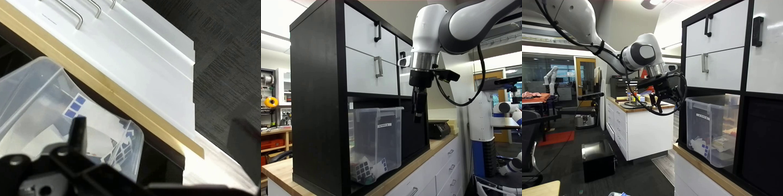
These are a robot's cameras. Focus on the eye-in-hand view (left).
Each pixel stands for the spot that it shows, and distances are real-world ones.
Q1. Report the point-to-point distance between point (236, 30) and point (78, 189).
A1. 1.30 meters.

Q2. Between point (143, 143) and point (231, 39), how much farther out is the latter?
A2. 0.79 meters.

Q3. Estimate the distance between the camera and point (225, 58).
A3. 1.31 meters.

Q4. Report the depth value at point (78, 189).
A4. 0.09 meters.

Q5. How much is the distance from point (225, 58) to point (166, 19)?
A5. 0.34 meters.

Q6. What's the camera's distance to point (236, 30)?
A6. 1.25 meters.

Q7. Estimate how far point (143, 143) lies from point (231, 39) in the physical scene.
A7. 0.97 meters.

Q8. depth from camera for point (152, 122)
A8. 0.50 meters.

